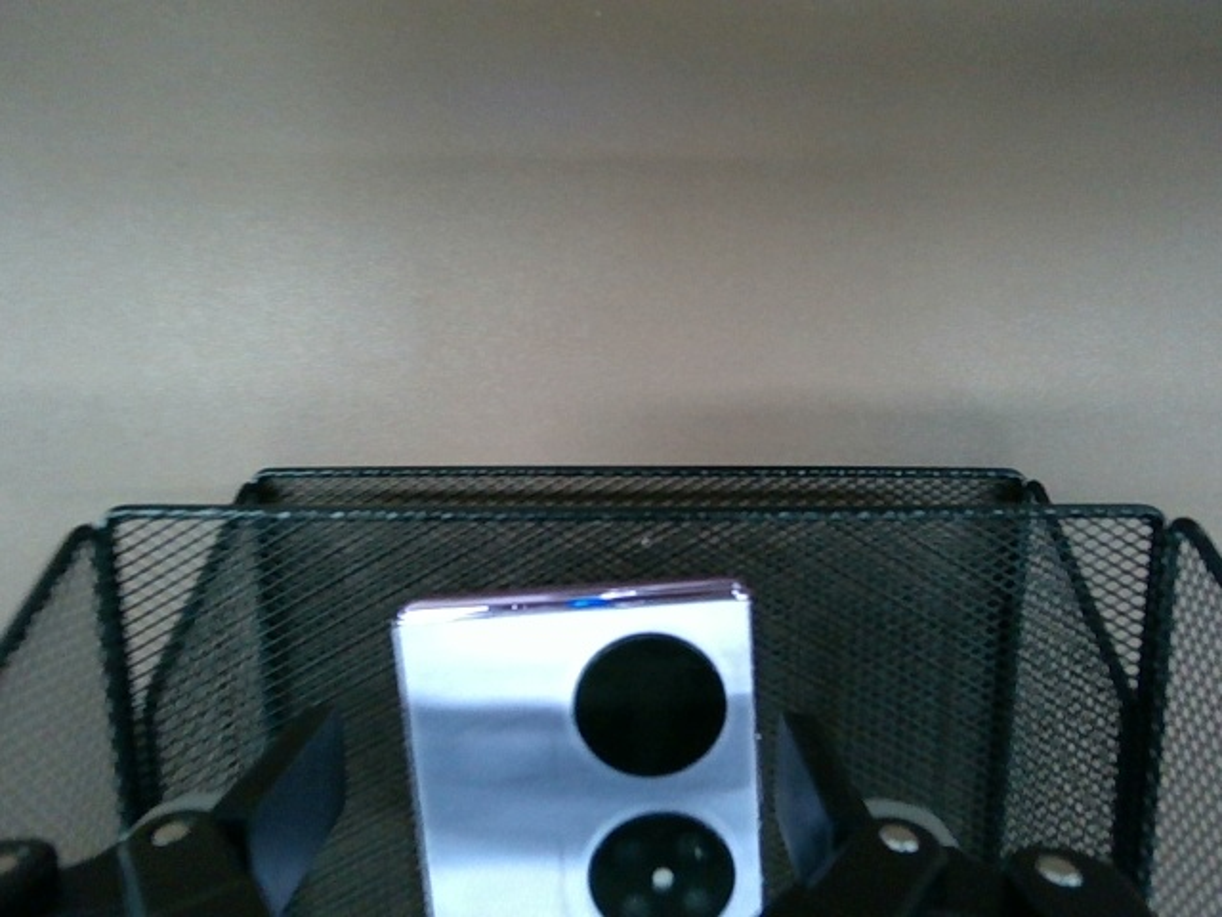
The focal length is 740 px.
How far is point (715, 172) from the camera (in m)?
0.224
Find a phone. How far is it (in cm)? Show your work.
Location: (518, 707)
Opposite edges: (412, 764), (759, 747)
Apparent size = sqrt((759 - 412)^2 + (764 - 747)^2) = 347 px
Real size: about 7.3 cm
Depth = focal length * real size / apparent size = 740 * 7.3 / 347 = 15.6 cm
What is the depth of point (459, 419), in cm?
23.2
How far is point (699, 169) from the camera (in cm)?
22.4
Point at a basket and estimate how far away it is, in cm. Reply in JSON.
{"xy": [631, 482], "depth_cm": 23.2}
